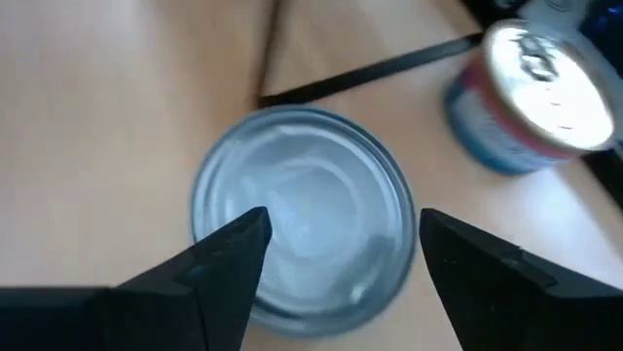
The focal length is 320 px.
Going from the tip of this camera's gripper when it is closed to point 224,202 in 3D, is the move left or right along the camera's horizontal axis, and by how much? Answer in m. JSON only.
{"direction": "left", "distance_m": 0.045}

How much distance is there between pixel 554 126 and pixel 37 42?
24.7cm

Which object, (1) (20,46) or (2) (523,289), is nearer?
(2) (523,289)

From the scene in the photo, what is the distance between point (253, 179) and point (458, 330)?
0.086 metres

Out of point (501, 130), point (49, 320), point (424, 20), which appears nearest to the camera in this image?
point (49, 320)

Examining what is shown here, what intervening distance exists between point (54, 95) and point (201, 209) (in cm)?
8.4

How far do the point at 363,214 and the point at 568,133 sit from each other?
4.58 inches

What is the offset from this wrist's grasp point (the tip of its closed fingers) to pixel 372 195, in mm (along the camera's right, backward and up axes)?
(15, -29, 10)

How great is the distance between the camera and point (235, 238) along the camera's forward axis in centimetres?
8.3

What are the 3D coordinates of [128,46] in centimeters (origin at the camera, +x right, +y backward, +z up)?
(-8.9, -15.3, 6.3)

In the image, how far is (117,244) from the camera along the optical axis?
0.395 feet

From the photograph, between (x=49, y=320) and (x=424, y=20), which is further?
(x=424, y=20)

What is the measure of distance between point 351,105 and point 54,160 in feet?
0.454

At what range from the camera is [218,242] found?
79mm

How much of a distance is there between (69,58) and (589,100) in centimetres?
25.9

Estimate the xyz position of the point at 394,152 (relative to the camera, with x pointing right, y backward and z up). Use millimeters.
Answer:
(44, -174, 13)

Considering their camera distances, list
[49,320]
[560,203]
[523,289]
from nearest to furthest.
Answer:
[49,320], [523,289], [560,203]

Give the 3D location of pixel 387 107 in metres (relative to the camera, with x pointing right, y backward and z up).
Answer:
(0.043, -0.185, 0.040)

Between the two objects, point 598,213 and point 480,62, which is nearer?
point 480,62

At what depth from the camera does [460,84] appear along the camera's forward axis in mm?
192

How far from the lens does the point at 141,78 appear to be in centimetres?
14.8

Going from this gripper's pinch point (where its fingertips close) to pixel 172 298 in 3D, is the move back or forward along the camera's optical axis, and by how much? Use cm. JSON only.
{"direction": "back", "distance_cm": 5.7}

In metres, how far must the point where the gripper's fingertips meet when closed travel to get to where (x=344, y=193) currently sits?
0.030

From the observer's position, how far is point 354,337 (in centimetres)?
13.2

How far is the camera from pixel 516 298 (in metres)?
0.064

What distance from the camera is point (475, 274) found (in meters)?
0.077

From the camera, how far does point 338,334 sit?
0.429 feet
